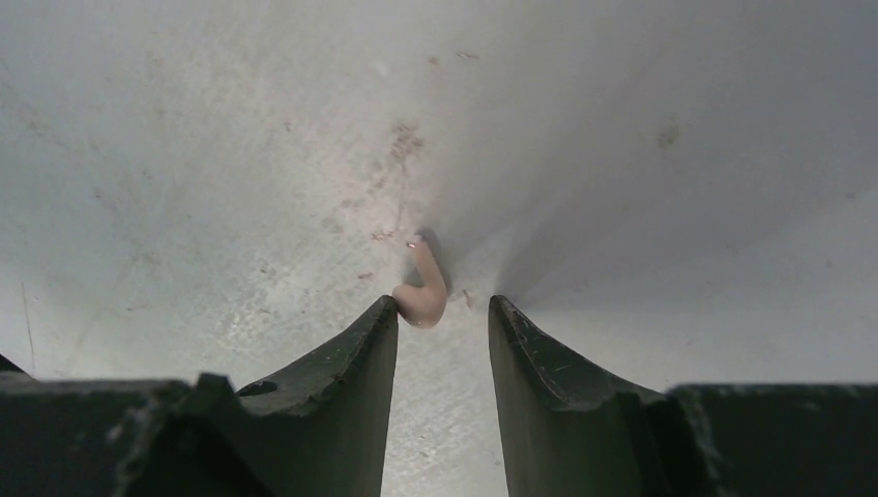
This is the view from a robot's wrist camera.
How far is the tan earbud from me, looking through this camera? Roughly is fine.

6 in

